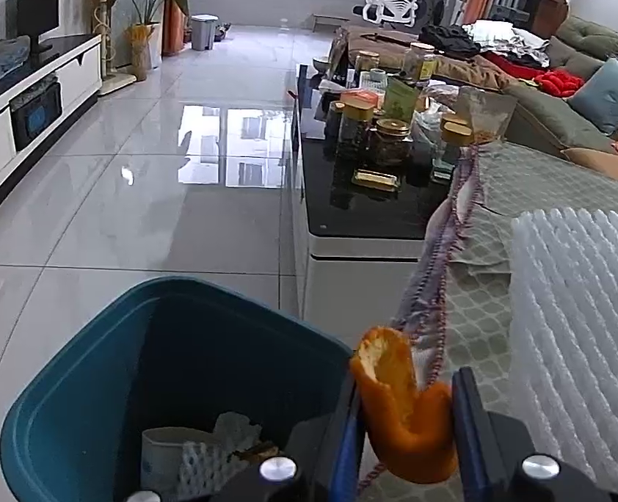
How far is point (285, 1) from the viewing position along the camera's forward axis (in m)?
4.020

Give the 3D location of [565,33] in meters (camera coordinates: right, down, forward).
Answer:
(1.598, -1.480, 2.375)

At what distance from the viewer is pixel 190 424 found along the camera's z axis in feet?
1.152

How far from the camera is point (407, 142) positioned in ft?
3.397

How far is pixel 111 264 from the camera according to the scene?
1308mm

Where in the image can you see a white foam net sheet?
(602,346)

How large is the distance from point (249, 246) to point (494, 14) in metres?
2.846

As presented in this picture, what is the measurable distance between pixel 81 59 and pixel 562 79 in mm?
2657

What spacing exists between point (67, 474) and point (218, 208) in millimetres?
1389

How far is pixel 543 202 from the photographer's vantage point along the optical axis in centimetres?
33.4

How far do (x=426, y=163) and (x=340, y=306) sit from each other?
40.2 centimetres

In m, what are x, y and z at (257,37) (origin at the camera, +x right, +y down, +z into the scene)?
(-0.567, -2.003, 3.944)

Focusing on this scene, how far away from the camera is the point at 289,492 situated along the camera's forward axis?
0.073 m

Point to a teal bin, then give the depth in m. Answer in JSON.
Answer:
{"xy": [117, 361], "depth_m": 0.288}

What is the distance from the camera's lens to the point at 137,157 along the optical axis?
6.117 ft

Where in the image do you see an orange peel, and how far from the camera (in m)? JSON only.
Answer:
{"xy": [407, 416], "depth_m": 0.103}

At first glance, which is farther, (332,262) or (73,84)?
(73,84)

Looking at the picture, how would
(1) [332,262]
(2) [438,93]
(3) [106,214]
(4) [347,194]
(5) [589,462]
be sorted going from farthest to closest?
(3) [106,214] > (2) [438,93] > (4) [347,194] > (1) [332,262] > (5) [589,462]

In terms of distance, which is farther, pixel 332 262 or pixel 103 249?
pixel 103 249

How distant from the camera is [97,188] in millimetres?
1648
